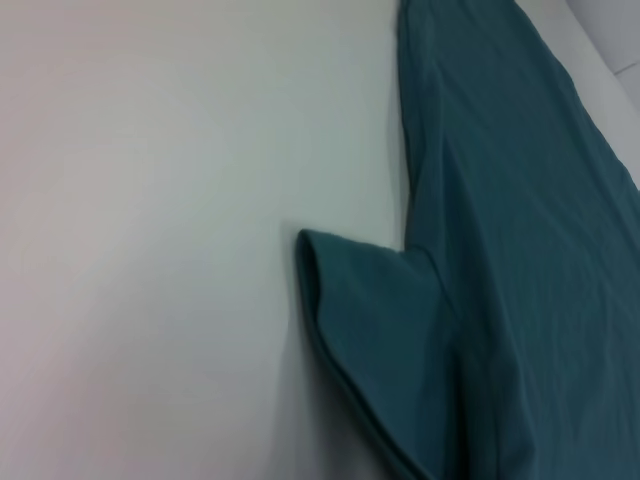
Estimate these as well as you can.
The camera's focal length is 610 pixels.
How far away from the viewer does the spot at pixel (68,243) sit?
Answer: 15.8 cm
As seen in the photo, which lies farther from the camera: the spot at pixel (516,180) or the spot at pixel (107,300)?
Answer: the spot at pixel (516,180)
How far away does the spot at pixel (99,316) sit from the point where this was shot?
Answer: 15.7 cm
